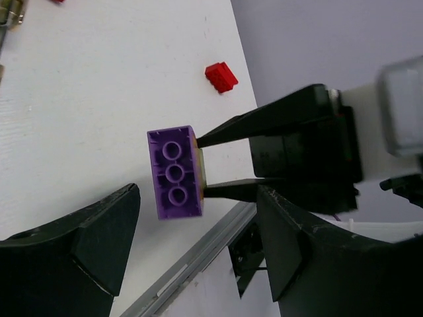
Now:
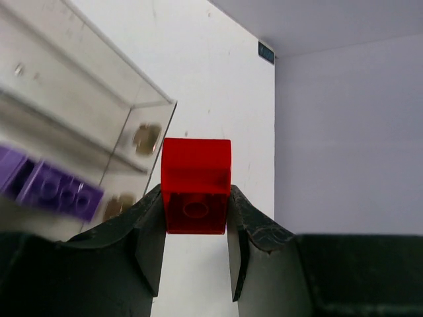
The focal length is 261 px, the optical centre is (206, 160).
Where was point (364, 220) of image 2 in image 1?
[338, 57]
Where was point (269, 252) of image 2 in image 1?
on the gripper
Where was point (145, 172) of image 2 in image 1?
out of view
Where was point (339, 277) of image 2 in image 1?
on the gripper
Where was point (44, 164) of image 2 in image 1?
out of view
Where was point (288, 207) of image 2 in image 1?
[265, 77]
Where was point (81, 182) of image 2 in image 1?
out of view
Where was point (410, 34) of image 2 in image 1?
out of view
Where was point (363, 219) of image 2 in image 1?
[336, 57]
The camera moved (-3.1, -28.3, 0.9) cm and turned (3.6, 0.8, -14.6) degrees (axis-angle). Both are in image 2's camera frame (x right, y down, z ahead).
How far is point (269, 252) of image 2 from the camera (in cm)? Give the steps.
Match in image 1: it moves with the camera, so can't triangulate
Depth ≈ 4.4 cm
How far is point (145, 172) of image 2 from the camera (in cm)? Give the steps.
Match in image 1: out of view, so can't triangulate
Depth ≈ 24.5 cm
